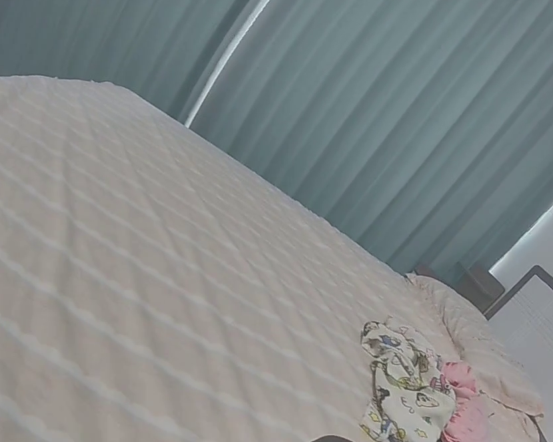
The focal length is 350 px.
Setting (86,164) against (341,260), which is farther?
(341,260)

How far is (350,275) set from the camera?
1.051 m

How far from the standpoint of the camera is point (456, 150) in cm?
161.2

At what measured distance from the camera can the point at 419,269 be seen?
71.33 inches

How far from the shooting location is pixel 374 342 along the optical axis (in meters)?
0.700

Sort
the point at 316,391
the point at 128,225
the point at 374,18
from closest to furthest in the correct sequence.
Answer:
the point at 316,391
the point at 128,225
the point at 374,18

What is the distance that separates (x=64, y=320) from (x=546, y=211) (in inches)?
83.95

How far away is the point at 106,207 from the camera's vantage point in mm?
614

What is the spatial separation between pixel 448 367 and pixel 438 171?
1.274 meters

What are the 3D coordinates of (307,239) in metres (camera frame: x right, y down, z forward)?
(0.099, 0.057, 1.114)

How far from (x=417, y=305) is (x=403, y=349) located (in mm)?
573

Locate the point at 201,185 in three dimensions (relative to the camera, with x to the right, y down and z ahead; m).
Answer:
(-0.207, -0.101, 0.973)

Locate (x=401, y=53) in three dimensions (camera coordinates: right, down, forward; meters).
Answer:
(0.555, -0.809, 1.533)

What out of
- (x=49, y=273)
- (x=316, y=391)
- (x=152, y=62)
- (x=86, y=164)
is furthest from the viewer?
(x=152, y=62)

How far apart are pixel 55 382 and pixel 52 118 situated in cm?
73.1

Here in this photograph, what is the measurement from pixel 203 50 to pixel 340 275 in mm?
1313

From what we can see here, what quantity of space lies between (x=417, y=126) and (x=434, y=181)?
0.965ft

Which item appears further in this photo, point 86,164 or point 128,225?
point 86,164

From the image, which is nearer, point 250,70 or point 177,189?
point 177,189

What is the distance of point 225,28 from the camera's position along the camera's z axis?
5.304ft

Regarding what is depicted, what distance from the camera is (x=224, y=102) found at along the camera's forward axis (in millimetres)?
1724

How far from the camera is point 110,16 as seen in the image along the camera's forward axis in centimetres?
166.7

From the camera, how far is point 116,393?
32.3 cm
